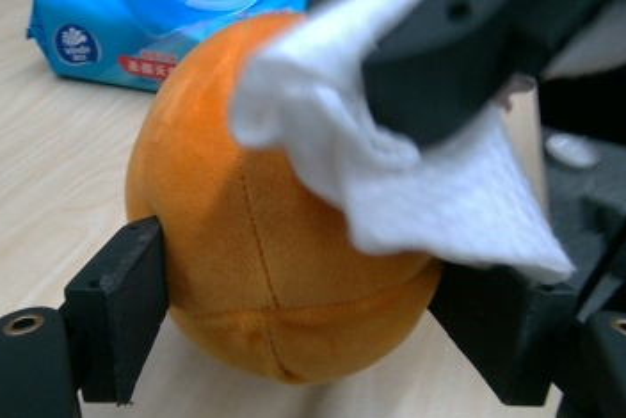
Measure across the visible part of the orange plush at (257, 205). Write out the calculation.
Actual span ~ 7.4 cm
Endpoints: (179, 67), (351, 370)
Span in the image = sqrt((351 - 179)**2 + (370 - 67)**2) = 348 px
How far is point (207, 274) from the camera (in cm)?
7.8
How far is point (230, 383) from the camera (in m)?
0.152
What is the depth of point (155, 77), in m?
0.273
